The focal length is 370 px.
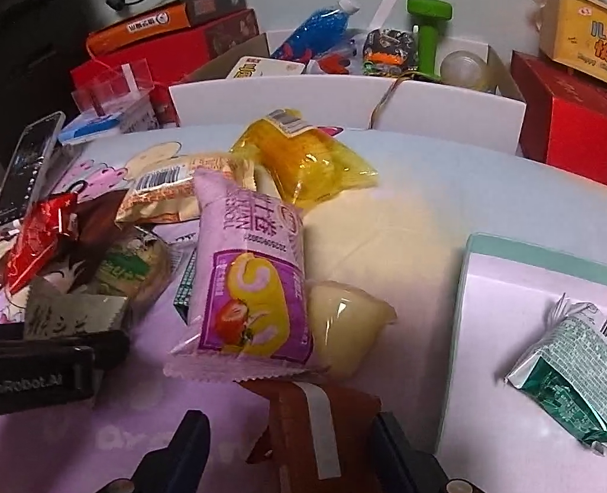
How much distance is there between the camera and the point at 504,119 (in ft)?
1.030

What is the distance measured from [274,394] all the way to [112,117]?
51.9 cm

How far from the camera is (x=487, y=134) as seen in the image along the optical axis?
0.330m

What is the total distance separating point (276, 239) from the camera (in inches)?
6.18

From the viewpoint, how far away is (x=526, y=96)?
40.6 cm

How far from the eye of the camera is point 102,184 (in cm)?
33.2

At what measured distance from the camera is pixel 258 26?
62.7 cm

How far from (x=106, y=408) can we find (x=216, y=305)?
100 millimetres

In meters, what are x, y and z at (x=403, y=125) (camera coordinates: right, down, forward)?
(0.104, -0.130, 0.358)

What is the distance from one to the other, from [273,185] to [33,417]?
0.228 m

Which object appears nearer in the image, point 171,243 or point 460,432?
point 460,432

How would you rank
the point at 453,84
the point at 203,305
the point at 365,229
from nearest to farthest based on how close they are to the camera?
1. the point at 203,305
2. the point at 365,229
3. the point at 453,84

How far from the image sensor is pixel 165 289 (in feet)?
0.695

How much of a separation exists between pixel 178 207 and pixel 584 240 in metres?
0.298

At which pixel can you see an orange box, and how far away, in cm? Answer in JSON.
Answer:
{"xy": [155, 26], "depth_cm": 48.1}

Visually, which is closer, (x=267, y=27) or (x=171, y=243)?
(x=171, y=243)

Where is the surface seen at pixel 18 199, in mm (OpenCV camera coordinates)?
(-314, -72, 316)

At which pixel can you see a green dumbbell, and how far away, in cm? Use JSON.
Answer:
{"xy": [429, 26], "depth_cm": 48.9}

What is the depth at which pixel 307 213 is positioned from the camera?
24.8 centimetres
